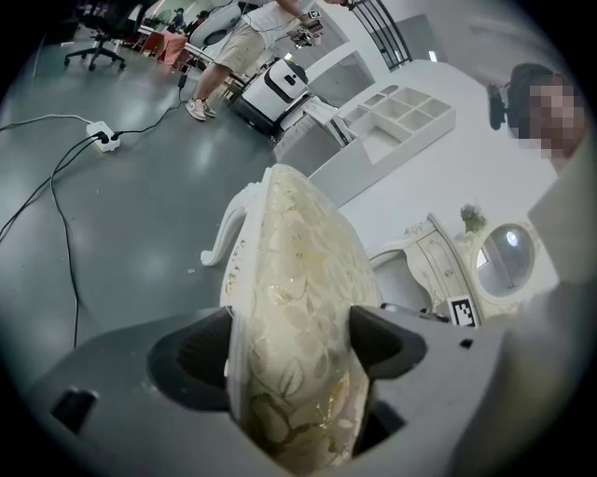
- Which is closest to the camera between the point at (282, 121) and the point at (354, 175)?
- The point at (354, 175).
- If I'm looking through this camera, how far away is the point at (251, 158)? Answer in mm. No need to be exact.
- 1098 millimetres.
- how far away is the point at (394, 183) from the camera in this shot
Answer in mm. No need to be exact.
- 1157 millimetres.
- Tell me the distance from the viewpoint to the point at (381, 226). Answer in mm. No need to be exact.
- 1157 millimetres.
- How far away from the viewer does the point at (260, 164) sit? Answer in mm. No need to be exact.
- 1168 millimetres.
- Give me the depth of the point at (389, 191). Answer in mm. No need to be exact.
- 1174 millimetres.
